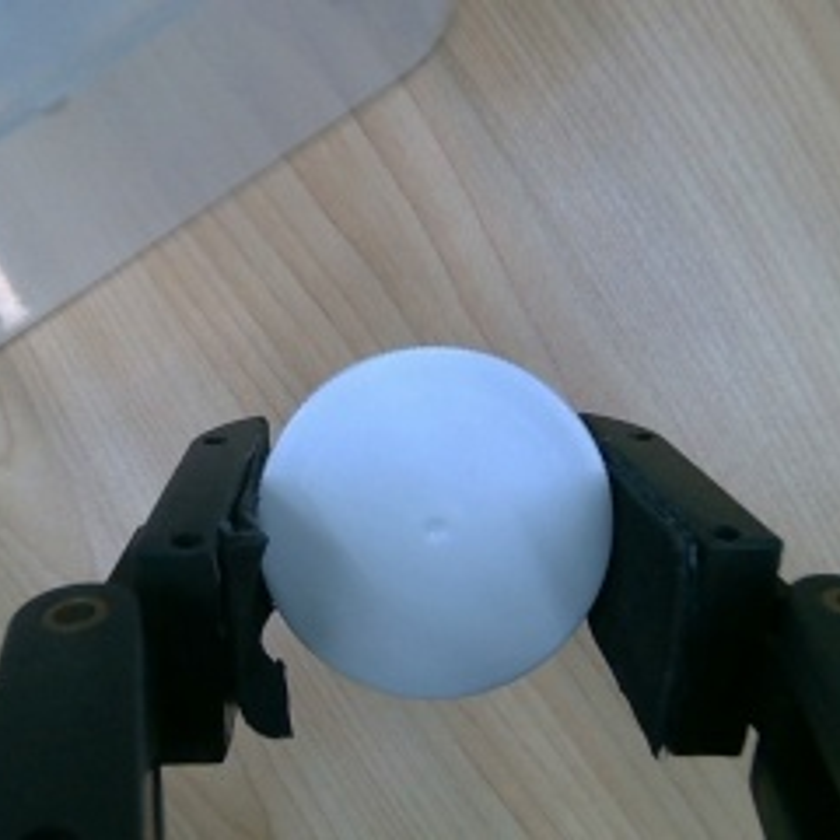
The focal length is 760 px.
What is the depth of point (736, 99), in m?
0.18
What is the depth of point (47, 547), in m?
0.18
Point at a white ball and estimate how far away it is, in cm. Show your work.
Pixel: (435, 512)
Edge pixels: (264, 521), (610, 521)
Apparent span = 610 - 264 = 346 px
True span ≈ 3.9 cm
Distance = focal length × true span / apparent span = 760 × 3.9 / 346 = 8.6 cm
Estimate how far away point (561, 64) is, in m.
0.18
